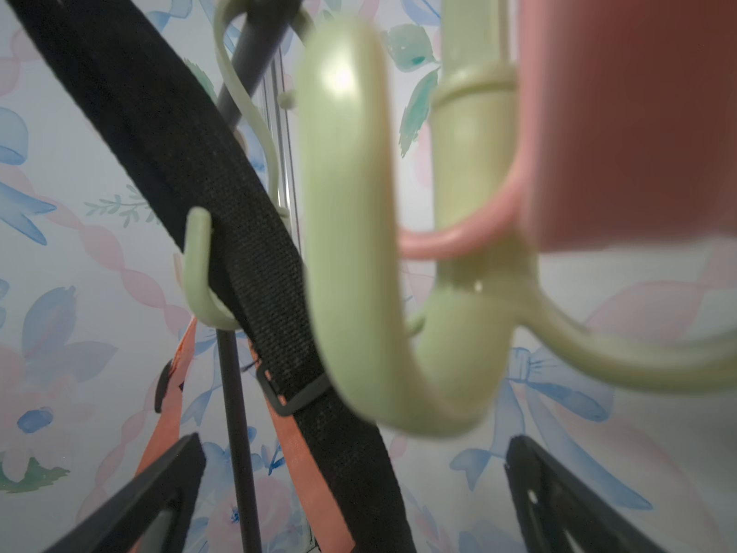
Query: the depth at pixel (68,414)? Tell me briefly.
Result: Pixel (68,414) sits about 15.5 in away.
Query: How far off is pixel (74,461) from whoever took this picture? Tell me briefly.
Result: It's 15.6 in away.
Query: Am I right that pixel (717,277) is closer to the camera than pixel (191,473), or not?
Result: no
